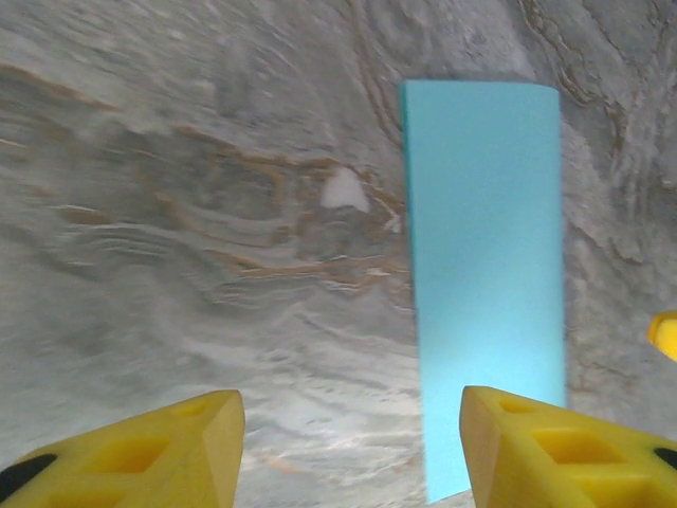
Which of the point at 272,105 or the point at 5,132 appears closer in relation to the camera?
the point at 5,132

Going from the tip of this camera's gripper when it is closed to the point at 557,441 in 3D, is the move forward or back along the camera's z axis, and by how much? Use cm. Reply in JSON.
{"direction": "back", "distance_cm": 2.3}

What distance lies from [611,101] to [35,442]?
33.1 centimetres

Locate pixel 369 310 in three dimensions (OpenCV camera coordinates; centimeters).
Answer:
(1.1, 2.4, 18.0)

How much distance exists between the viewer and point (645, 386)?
0.282 metres

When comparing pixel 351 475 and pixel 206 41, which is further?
pixel 351 475

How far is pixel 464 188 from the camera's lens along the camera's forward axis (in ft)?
0.665

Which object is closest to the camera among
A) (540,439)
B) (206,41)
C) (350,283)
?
(540,439)

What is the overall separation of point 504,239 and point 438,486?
5.01 inches

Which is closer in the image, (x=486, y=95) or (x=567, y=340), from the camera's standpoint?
(x=486, y=95)

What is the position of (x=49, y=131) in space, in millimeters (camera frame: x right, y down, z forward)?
(-90, -38, 126)

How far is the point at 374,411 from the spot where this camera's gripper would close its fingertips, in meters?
0.097

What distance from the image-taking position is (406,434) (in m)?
0.191

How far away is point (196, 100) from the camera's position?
145mm

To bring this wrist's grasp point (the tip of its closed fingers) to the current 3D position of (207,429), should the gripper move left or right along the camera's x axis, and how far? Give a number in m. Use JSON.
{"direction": "left", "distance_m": 0.025}

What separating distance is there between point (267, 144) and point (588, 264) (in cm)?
20.6

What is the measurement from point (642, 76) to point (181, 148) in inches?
11.61

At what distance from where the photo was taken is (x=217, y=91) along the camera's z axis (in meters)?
0.148

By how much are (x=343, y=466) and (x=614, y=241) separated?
8.49 inches

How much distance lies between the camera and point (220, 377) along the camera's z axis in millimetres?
152

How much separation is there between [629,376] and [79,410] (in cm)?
31.1

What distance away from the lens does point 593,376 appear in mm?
255

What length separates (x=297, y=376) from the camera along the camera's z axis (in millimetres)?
165

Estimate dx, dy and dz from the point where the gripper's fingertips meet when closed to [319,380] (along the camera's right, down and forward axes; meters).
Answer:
(-0.011, 0.016, 0.077)

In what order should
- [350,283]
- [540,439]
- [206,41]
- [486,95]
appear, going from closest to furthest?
1. [540,439]
2. [206,41]
3. [350,283]
4. [486,95]

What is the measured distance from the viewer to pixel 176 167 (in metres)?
0.143

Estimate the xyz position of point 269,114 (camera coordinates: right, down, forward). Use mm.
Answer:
(-28, -53, 157)
